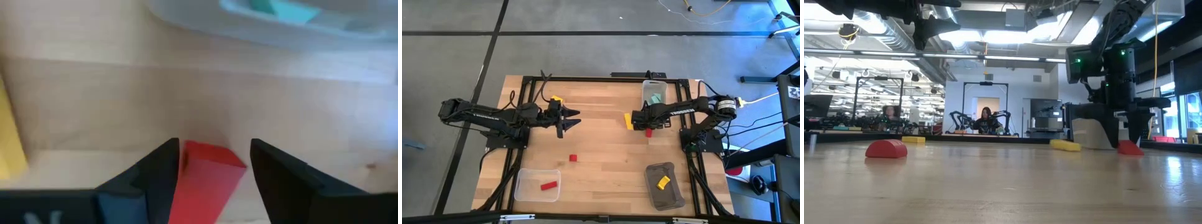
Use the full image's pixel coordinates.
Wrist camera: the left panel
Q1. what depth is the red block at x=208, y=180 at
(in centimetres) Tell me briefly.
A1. It's roughly 10.2 centimeters from the lens.

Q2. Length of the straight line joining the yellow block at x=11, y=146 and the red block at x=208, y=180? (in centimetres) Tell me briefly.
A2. 10.5 centimeters or so.

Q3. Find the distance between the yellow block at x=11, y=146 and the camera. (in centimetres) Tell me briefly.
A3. I'd estimate 10.5 centimeters.

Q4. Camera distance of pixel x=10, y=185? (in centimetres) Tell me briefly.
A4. Roughly 11.2 centimeters from the viewpoint.

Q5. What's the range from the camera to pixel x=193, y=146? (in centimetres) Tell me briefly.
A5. Somewhere near 11.4 centimeters.

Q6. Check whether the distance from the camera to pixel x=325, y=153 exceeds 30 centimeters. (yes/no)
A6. No

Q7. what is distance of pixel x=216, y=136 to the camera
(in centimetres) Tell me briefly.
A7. Approximately 12.2 centimeters.

